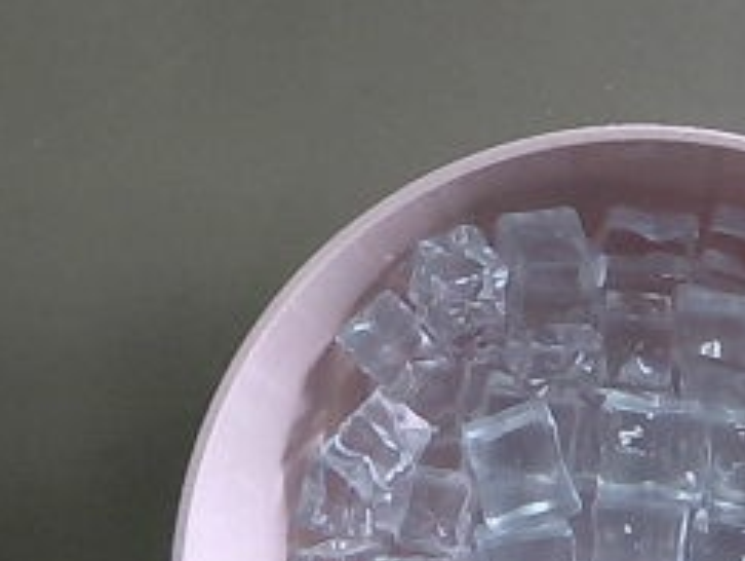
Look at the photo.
If the ice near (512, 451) slid sideways at a constant speed, which way, left or right, would get it out of the photo sooner?
A: left B: right
B: right
Suppose a robot drags the ice a little to the left. Relative to the image, is that toward the centre or away from the centre?
A: toward the centre B: away from the centre
A: toward the centre
